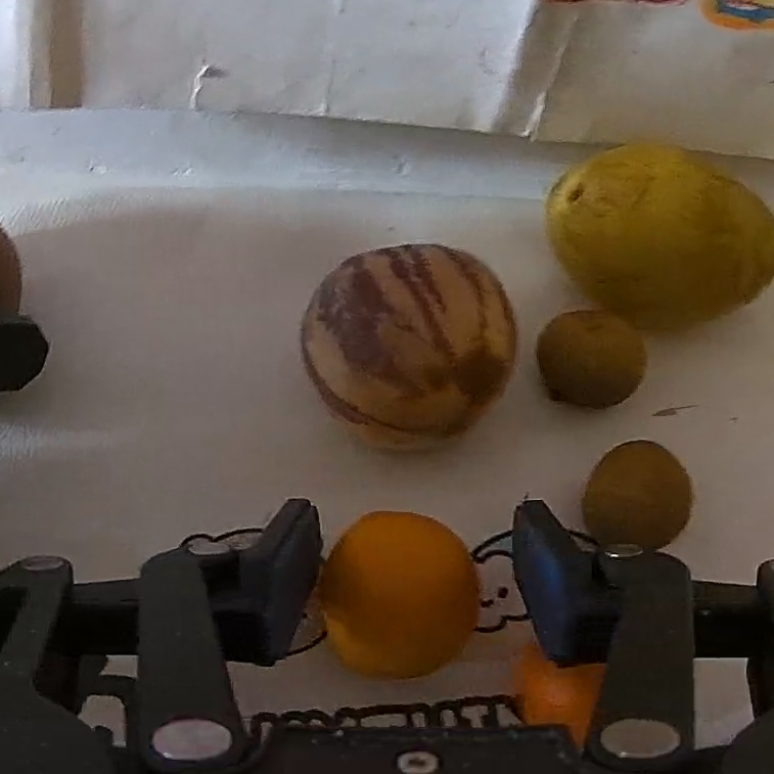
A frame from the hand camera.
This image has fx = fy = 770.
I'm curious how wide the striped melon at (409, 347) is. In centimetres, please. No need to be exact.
about 5 centimetres
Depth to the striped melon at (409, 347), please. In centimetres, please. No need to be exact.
about 16 centimetres
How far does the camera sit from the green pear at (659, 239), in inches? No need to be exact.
about 8 inches
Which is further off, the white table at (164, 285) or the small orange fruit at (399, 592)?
the white table
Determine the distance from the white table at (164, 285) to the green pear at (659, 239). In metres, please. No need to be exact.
about 0.14 metres
